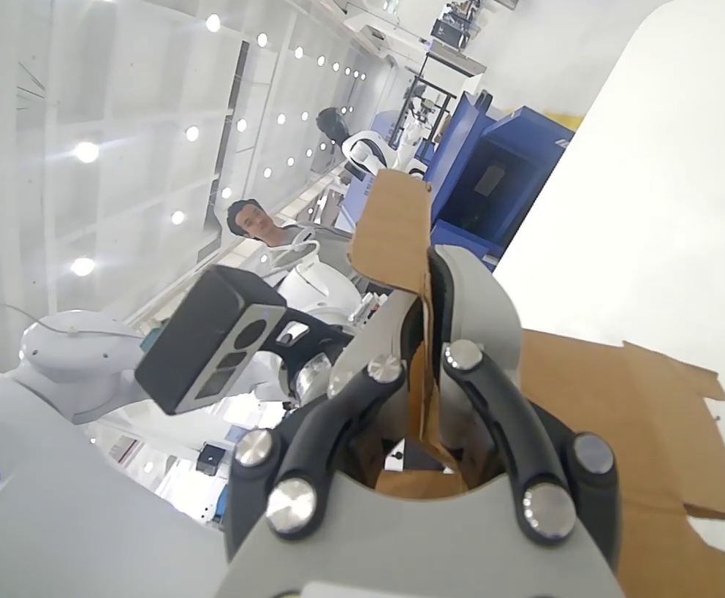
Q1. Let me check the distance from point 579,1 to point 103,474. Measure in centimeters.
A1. Best guess: 405.6 centimeters.

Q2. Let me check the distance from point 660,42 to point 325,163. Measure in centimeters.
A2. Best guess: 702.3 centimeters.

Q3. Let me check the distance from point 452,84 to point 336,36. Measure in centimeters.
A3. Best guess: 298.1 centimeters.

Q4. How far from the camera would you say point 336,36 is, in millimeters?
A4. Maybe 6235 millimeters.

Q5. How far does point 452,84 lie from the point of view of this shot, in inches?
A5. It's 185.7 inches away.

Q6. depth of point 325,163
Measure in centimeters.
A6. Close to 691.1 centimeters.

